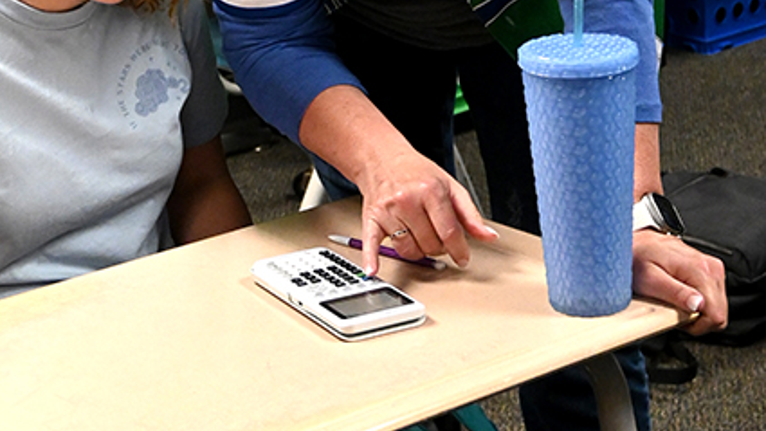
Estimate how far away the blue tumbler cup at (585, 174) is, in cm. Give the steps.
Endpoints: (578, 33), (578, 317)
True span ~ 21.7 cm
Apparent span = 317 - 33 = 284 px
Focal length ~ 1520 px
Distance = focal length * true span / apparent span = 1520 * 21.7 / 284 = 116.1 cm
